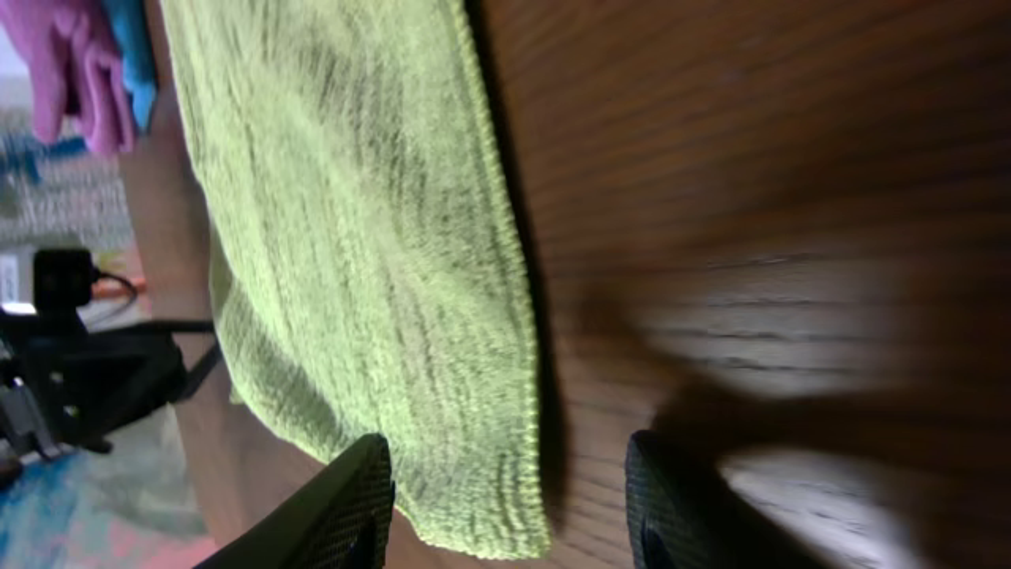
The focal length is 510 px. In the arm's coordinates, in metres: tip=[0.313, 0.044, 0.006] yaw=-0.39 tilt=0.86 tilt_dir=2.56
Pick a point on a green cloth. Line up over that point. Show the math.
Green cloth: pixel (373, 313)
Where the gripper would land: (576, 429)
Gap right in the picture ≈ -0.085 m
Gap up in the picture ≈ 0.003 m
Picture right, in the arm's axes = (cos(yaw), sin(yaw)) = (cos(-0.39), sin(-0.39)) = (0.925, -0.380)
Picture up, in the arm's axes = (-sin(yaw), cos(yaw)) = (0.380, 0.925)
Move = gap right × picture right + gap up × picture up = -0.085 × (0.925, -0.380) + 0.003 × (0.380, 0.925) = (-0.077, 0.035) m
Goal = tip + move = (0.313, 0.044) + (-0.077, 0.035) = (0.236, 0.079) m
Distance to move = √((-0.077)² + 0.035²) = 0.085 m
Lined up before moving (within 0.02 m)? 0.085 ≥ 0.02, so no
